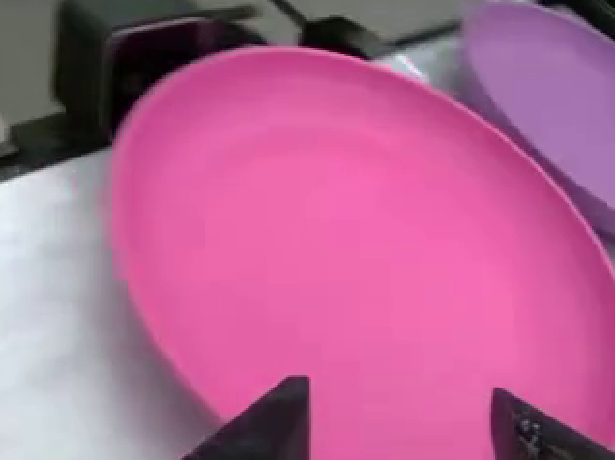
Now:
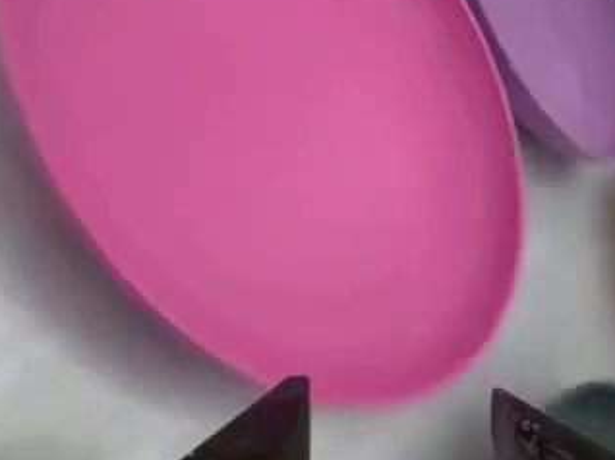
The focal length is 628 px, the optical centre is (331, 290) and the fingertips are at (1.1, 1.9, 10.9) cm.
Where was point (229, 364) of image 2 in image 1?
out of view
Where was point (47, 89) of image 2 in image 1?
[162, 292]
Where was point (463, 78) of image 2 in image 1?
[532, 204]
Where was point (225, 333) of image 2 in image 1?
out of view
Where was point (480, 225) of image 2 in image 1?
[588, 331]
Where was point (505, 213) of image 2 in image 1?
[607, 308]
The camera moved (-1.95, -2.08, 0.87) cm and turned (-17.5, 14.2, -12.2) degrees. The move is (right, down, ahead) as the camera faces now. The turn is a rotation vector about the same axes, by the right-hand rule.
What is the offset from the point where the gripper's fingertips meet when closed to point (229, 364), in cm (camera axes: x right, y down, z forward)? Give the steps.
In image 1: out of view, so can't triangulate
Estimated depth ≈ 16.8 cm
Right of the camera = (x − centre x) × depth ÷ focal length = (229 − 331) × 16.8 ÷ 628 = -2.7 cm
Down from the camera = (y − centre y) × depth ÷ focal length = (364 − 290) × 16.8 ÷ 628 = 2.0 cm
Offset = (right, down, depth) − fingertips = (-2.7, 2.0, 16.8) − (1.1, 1.9, 10.9) = (-3.8, 0.1, 5.9) cm
Would the fingertips close on that exact spot? no
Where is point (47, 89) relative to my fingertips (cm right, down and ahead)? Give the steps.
In image 1: (162, 292)
Lens distortion: small
With the camera's turn undone = (162, 292) rotated by (17.5, -14.2, 12.2) degrees = (-11, 22)
Shift in y = 22 − 89 = -67 px
Pixels from centre = 22 − 290 = -268 px
Depth = (focal length × move down − pixels from centre × move ahead) ÷ shift = (628 × (-2.08) − (-268) × 0.87) ÷ (-67) = (-1306.24 − (-233.16)) ÷ (-67) = -1073.08 ÷ (-67) = 16.0 cm
Right of the camera = (x − centre x) × depth ÷ focal length = (47 − 331) × 16.0 ÷ 628 = -7.2 cm
Down from the camera = (y − centre y) × depth ÷ focal length = (89 − 290) × 16.0 ÷ 628 = -5.1 cm
Offset = (right, down, depth) − fingertips = (-7.2, -5.1, 16.0) − (1.1, 1.9, 10.9) = (-8.3, -7.0, 5.1) cm
Would the fingertips close on that exact spot? no
